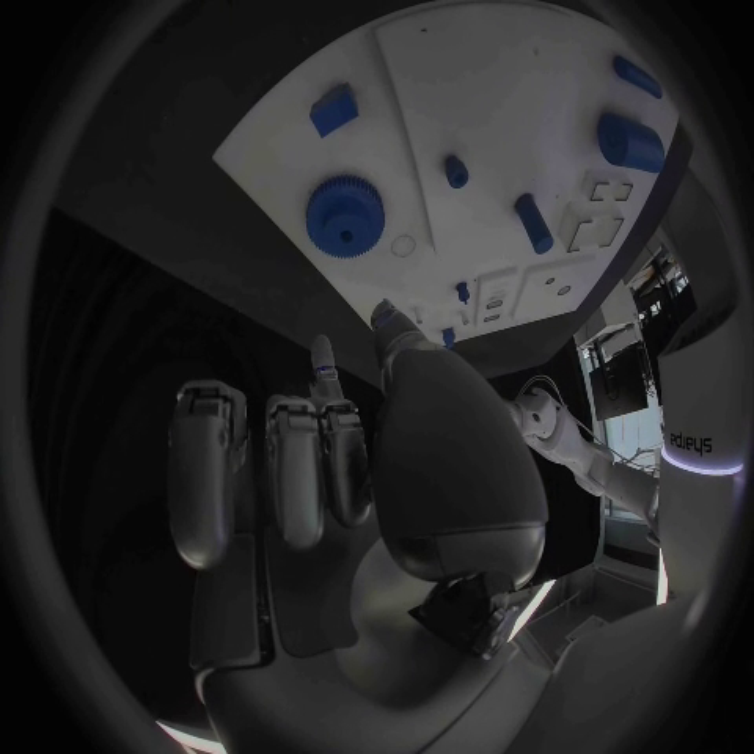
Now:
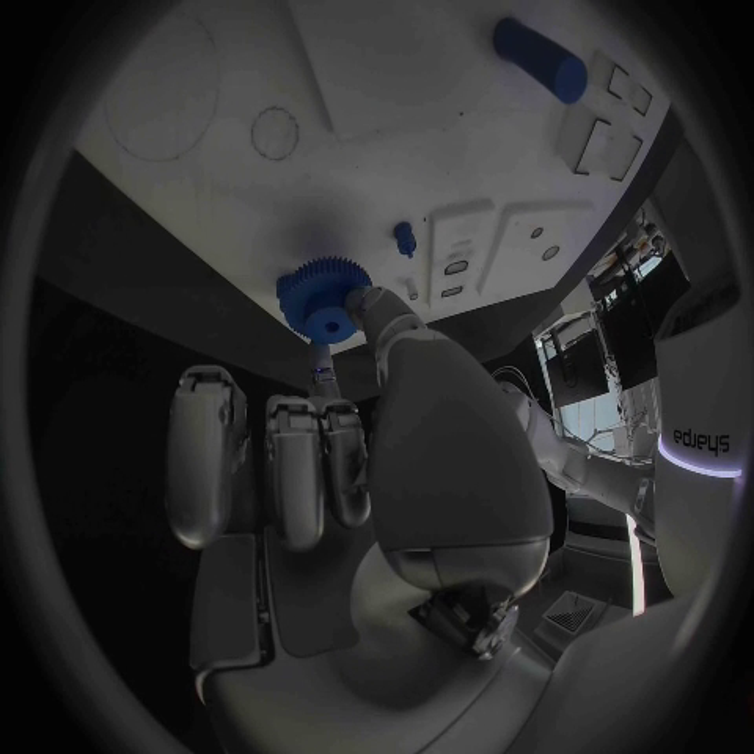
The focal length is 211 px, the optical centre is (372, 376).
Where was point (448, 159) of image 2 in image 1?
[489, 252]
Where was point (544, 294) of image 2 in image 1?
[571, 315]
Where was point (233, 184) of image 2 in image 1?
[374, 263]
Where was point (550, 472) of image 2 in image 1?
[576, 472]
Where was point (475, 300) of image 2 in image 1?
[509, 322]
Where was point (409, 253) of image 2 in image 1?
[465, 300]
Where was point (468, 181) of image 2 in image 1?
[501, 260]
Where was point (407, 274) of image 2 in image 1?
[461, 308]
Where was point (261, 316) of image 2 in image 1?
[364, 329]
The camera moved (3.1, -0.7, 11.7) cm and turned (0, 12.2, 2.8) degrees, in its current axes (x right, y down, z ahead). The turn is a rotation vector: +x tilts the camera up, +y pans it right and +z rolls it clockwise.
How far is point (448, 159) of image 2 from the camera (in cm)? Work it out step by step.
In image 1: (489, 252)
Lens distortion: too large to triangulate
Depth ≈ 9.7 cm
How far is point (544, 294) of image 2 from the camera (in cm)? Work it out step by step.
In image 1: (571, 315)
Lens distortion: too large to triangulate
Depth ≈ 27.9 cm
